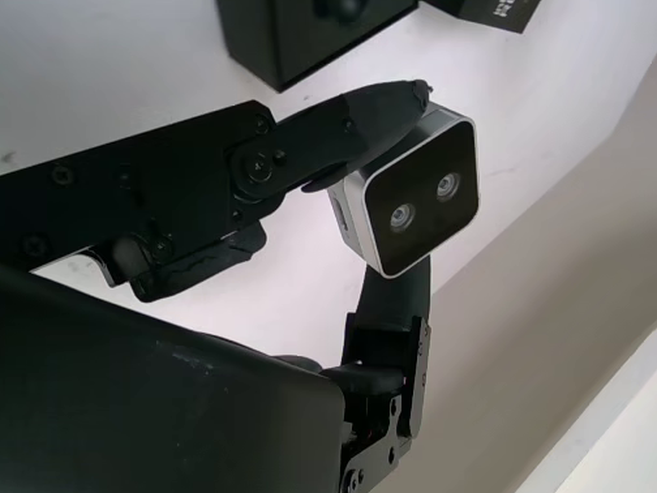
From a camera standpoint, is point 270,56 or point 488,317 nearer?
point 270,56

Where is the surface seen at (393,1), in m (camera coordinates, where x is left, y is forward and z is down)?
(-0.028, 0.227, -0.107)

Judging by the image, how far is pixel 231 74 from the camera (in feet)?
0.767

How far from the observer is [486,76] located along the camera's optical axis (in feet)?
1.371

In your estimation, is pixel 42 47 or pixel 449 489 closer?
pixel 42 47

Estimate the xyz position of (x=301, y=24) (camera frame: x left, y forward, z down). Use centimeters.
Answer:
(1.0, 19.5, -8.5)

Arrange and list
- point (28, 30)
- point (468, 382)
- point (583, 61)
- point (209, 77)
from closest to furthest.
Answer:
1. point (28, 30)
2. point (209, 77)
3. point (583, 61)
4. point (468, 382)

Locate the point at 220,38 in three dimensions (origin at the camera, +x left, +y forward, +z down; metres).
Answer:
(0.046, 0.217, -0.088)

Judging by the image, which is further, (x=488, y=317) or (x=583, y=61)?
(x=488, y=317)

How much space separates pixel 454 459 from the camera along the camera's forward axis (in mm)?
748

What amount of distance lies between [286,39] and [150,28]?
0.169 ft

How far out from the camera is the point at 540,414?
2.545 ft

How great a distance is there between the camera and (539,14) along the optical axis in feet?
1.346

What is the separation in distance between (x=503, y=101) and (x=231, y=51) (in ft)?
1.087

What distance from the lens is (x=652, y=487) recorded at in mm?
685

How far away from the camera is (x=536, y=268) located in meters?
0.845

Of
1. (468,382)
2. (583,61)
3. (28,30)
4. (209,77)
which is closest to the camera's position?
(28,30)

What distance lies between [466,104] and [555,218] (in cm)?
52.2

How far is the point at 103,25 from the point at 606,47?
1.906 feet

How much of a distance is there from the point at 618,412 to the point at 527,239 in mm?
293

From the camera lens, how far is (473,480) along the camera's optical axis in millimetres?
736

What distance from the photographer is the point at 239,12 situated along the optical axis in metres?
0.197

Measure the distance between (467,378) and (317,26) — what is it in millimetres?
690
